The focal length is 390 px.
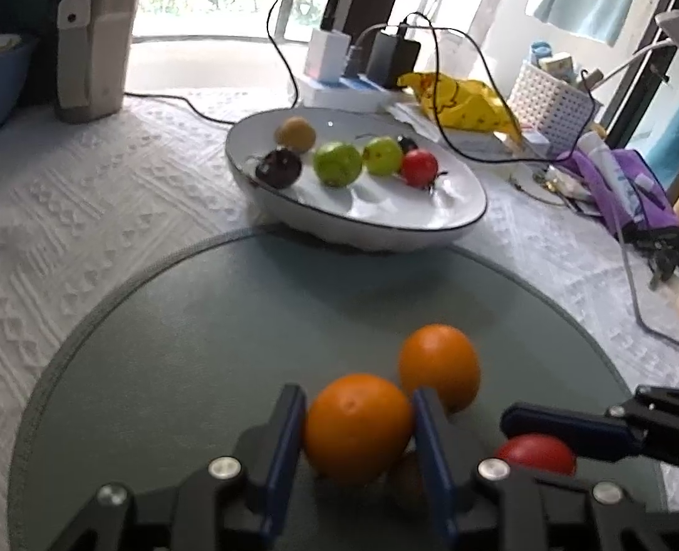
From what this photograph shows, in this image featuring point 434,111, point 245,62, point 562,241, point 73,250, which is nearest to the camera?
point 73,250

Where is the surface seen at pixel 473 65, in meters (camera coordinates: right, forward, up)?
(0.784, 1.951, 1.272)

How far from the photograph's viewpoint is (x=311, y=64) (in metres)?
0.381

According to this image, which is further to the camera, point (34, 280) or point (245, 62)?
point (245, 62)

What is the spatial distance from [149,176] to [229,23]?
180.2cm

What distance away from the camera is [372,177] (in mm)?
276

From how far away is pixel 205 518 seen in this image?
60 millimetres

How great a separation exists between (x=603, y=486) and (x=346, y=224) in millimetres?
151

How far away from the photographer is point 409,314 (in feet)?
0.630

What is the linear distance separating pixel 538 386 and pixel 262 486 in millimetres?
159

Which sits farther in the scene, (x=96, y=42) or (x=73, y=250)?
(x=96, y=42)

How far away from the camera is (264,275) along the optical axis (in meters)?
0.188

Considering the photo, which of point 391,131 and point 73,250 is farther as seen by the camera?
point 391,131

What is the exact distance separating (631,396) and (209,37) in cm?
189.9

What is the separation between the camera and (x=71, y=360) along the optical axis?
4.98 inches

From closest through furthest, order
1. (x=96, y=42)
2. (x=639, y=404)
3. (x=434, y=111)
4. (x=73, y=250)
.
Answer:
(x=639, y=404), (x=73, y=250), (x=96, y=42), (x=434, y=111)

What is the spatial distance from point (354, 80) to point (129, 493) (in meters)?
0.446

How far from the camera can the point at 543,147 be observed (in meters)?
0.409

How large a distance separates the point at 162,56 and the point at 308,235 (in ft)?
5.628

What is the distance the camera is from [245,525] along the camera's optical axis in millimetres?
64

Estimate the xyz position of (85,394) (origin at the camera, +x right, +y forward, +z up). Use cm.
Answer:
(-9.9, 11.9, -4.4)

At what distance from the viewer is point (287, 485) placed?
8.3 centimetres

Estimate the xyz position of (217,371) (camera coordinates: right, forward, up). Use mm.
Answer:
(-49, 143, -37)
